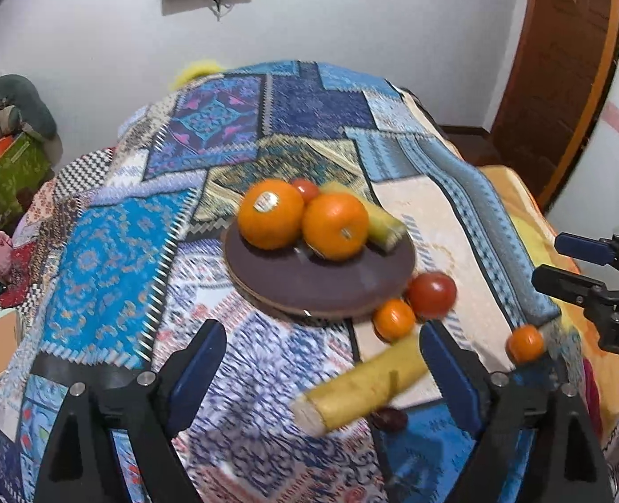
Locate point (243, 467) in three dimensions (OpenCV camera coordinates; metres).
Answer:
(-0.043, 0.134, 0.127)

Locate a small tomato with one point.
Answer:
(305, 189)

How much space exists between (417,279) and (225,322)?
168mm

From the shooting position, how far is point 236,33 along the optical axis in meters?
0.929

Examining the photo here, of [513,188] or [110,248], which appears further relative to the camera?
[513,188]

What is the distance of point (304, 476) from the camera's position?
129 mm

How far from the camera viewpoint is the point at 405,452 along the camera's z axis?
141 mm

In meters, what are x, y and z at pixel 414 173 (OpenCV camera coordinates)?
(0.159, -0.119, 0.383)

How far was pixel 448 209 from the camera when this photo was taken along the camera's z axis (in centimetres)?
31.1

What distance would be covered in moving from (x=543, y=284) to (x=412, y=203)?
0.225 metres

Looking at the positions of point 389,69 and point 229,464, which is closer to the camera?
point 229,464

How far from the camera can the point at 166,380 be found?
7.0 centimetres

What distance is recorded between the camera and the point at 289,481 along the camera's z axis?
125 millimetres

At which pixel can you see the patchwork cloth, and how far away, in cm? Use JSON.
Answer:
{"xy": [113, 245], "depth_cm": 27.2}

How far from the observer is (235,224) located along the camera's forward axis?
0.276 meters

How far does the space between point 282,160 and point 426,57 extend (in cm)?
156.8

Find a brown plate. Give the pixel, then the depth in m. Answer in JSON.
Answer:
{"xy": [323, 281], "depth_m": 0.249}

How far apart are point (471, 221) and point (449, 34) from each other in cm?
169.3

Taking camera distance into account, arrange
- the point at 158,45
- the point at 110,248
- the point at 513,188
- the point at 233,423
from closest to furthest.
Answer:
the point at 233,423, the point at 110,248, the point at 513,188, the point at 158,45

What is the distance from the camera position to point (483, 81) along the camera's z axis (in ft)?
4.772
